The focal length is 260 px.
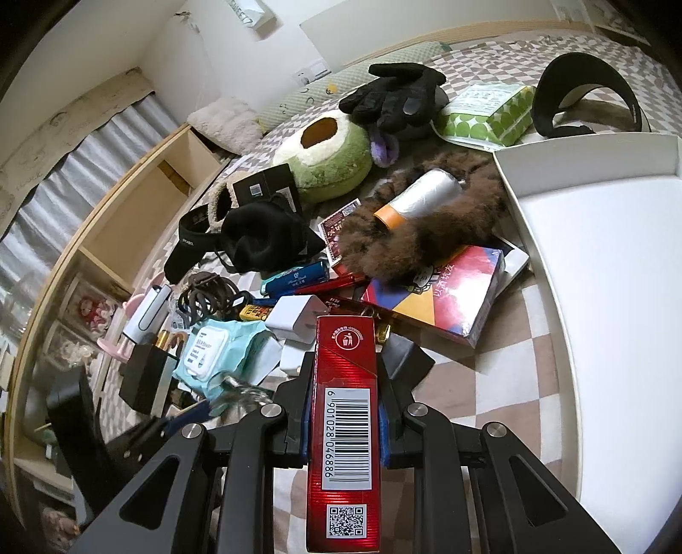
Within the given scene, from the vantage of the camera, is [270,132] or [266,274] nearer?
[266,274]

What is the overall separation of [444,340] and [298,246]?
0.19 meters

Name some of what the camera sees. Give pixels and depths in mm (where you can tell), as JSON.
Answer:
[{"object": "white container", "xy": [605, 264]}, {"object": "red carton", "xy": [346, 431], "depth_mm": 77}]

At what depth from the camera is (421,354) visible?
157mm

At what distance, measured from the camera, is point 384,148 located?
306 mm

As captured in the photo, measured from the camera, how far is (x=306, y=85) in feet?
2.91

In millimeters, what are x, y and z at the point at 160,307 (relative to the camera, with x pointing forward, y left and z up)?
(427, 359, -28)

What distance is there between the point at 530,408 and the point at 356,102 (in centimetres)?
38.0

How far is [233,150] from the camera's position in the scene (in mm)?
958

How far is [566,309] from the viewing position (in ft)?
0.40

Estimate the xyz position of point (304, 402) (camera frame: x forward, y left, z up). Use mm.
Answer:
(83, 13, -37)

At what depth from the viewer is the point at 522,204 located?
18.4cm

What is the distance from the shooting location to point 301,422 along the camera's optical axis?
0.07 meters

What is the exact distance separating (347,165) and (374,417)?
0.952ft

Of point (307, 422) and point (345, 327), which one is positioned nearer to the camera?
point (307, 422)

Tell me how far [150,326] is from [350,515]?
0.51m

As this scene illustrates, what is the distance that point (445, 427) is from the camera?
68 millimetres

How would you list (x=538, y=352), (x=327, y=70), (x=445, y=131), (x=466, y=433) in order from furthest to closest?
(x=327, y=70)
(x=445, y=131)
(x=538, y=352)
(x=466, y=433)
